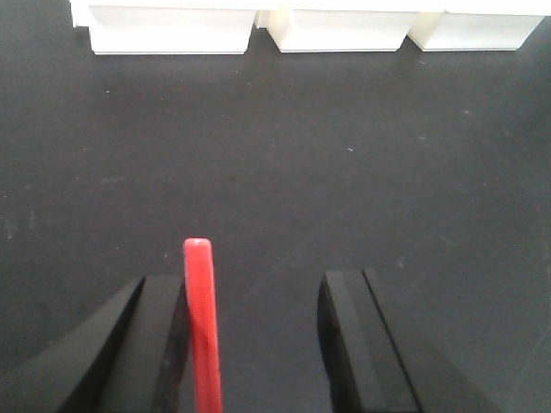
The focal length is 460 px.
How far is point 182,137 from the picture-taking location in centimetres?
33.0

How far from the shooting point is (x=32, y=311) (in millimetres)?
222

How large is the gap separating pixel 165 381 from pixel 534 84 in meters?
0.524

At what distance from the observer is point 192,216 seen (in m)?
0.282

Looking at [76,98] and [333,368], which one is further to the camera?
[76,98]

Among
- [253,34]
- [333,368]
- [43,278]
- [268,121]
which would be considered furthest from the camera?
[253,34]

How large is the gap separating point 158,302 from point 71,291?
15.6 centimetres

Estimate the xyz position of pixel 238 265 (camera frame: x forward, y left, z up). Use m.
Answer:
(0.264, 0.021, -0.034)

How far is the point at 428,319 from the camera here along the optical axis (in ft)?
0.868

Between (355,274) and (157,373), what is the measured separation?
5.0cm

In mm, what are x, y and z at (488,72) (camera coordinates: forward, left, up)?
(489, -222, 141)

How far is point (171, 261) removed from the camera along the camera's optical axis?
10.13 inches

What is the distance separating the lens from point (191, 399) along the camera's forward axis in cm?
21.3

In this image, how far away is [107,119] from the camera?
32.8 centimetres

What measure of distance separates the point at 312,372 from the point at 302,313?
0.103 feet

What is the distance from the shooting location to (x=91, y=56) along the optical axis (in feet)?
1.243

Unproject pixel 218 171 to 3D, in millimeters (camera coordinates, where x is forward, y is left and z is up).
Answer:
(313, 39, 24)

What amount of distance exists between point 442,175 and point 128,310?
0.309 m

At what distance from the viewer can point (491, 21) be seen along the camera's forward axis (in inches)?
18.48

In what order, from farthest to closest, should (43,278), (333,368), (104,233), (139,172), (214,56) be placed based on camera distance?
(214,56)
(139,172)
(104,233)
(43,278)
(333,368)

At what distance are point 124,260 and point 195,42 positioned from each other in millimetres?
212

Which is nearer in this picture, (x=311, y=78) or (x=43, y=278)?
(x=43, y=278)

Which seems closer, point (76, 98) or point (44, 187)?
point (44, 187)
